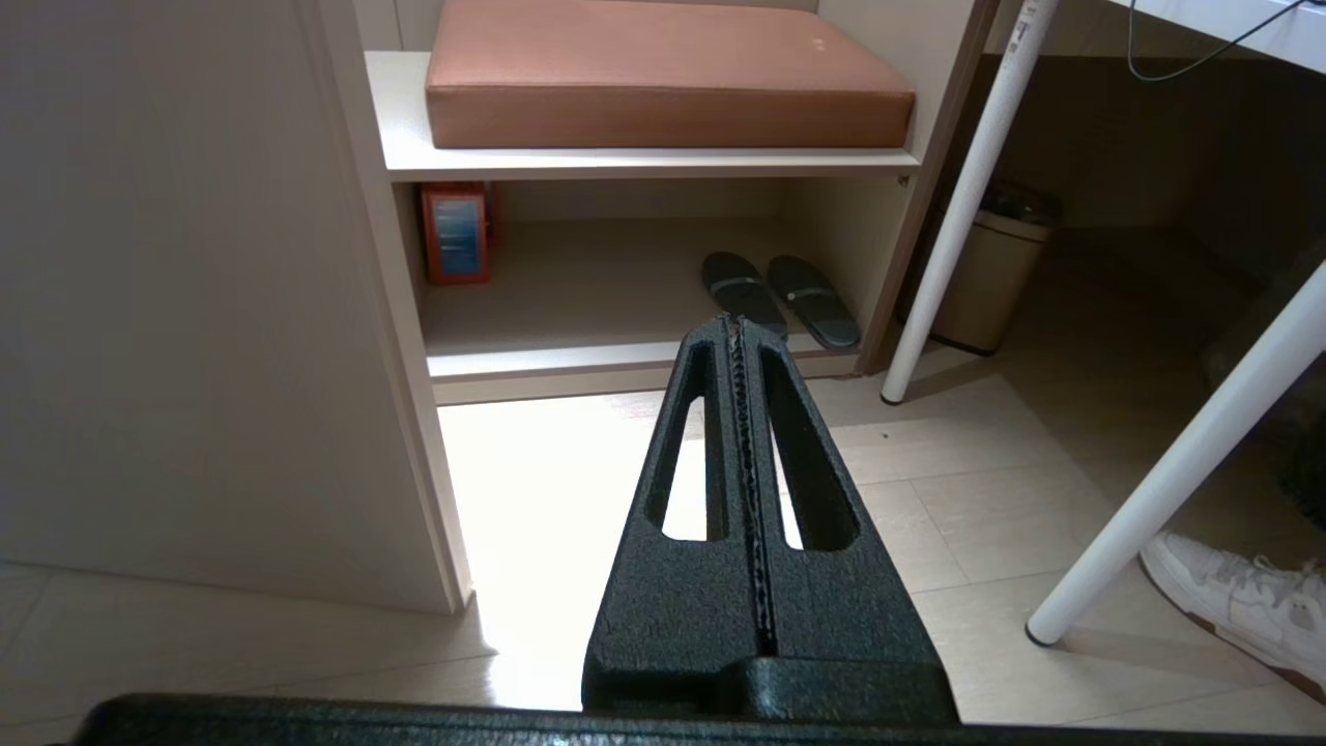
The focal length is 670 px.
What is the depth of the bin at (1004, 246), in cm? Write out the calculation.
Physical size ~ 32.6 cm
Opposite edges: (962, 350), (1028, 190)
Size in pixels = sqrt((1028 - 962)**2 + (350 - 190)**2) = 173 px
Depth = focal length * physical size / size in pixels = 670 * 32.6 / 173 = 126.3 cm
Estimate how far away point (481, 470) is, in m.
1.05
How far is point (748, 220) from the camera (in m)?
1.51
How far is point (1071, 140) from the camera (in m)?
1.65
